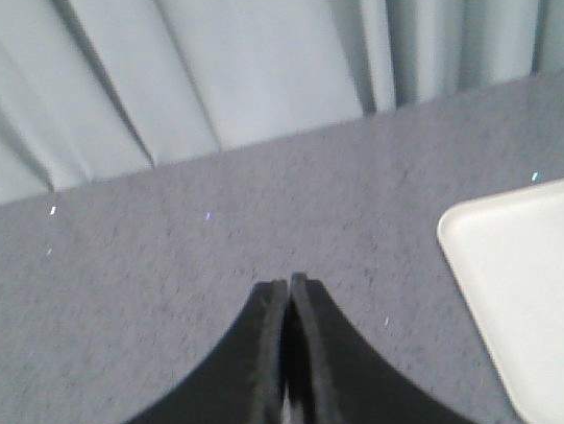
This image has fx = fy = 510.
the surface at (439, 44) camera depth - 61.5cm
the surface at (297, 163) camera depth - 61.0cm
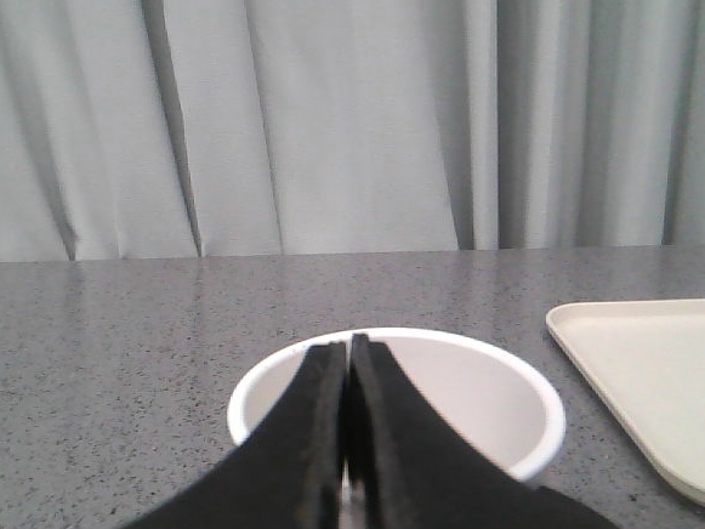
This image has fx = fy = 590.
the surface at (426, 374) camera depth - 22.3cm
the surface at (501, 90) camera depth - 62.3cm
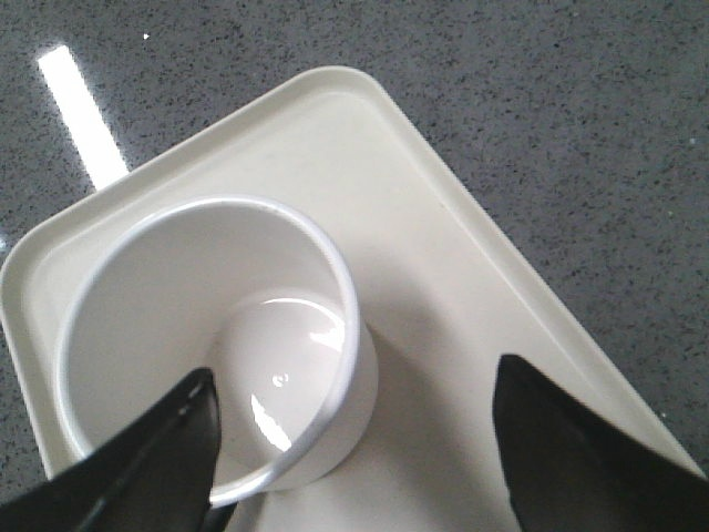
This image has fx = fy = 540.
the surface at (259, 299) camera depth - 26.0cm
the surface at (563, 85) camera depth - 28.4cm
